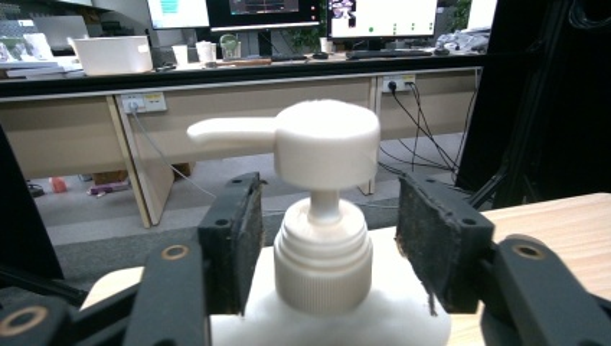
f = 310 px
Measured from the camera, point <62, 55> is 3.40 m away.
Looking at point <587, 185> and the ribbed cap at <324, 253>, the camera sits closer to the ribbed cap at <324, 253>.
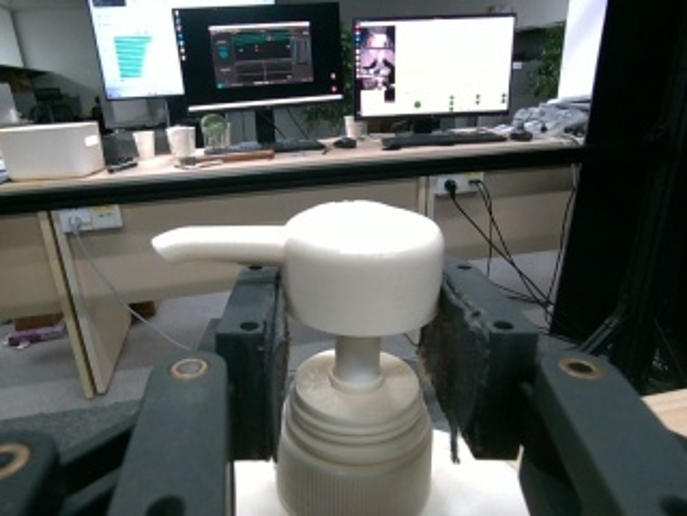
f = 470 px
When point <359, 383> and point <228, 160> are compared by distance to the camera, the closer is point <359, 383>.
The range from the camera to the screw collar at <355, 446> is 0.08 m.
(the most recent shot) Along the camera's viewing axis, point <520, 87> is 4.45 m out.
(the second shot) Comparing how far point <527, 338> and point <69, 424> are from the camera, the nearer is point <527, 338>.
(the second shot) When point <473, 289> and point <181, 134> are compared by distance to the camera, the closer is point <473, 289>.
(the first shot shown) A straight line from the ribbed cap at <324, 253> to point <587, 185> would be 1.47 m long.
